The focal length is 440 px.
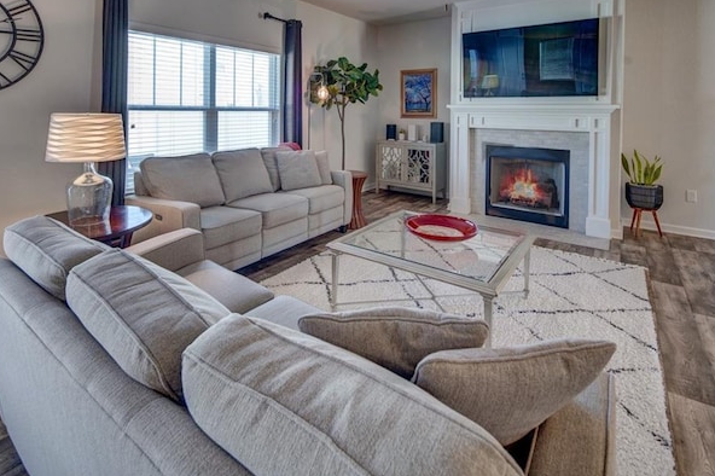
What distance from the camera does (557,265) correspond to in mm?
3713

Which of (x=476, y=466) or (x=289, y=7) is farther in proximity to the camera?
(x=289, y=7)

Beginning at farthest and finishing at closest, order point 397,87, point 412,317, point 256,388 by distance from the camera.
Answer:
1. point 397,87
2. point 412,317
3. point 256,388

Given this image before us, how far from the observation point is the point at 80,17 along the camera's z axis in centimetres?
313

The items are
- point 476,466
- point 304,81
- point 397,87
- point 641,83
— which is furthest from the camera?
point 397,87

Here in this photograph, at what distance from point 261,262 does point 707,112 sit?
14.8 ft

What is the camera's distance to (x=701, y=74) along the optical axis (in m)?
4.30

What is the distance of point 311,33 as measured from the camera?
538 cm

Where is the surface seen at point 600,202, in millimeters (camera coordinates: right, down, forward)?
(2526, -370, 4600)

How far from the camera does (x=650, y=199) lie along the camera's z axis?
438 centimetres

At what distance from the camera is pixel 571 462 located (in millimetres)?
798

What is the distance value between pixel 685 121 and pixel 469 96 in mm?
2183

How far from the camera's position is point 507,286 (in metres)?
3.25

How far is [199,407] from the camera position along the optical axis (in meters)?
0.74

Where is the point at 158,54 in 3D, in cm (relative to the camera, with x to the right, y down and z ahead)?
(-173, -160, 383)

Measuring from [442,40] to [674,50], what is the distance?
2.78 metres

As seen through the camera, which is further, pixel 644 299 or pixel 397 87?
pixel 397 87

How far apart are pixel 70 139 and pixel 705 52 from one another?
5.39 metres

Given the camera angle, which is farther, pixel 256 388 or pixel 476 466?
pixel 256 388

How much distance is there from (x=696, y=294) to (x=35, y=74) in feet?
15.7

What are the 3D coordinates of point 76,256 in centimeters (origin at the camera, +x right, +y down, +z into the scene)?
(-82, 5, 129)

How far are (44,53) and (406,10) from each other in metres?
4.16

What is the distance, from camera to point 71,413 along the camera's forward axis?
0.95 m
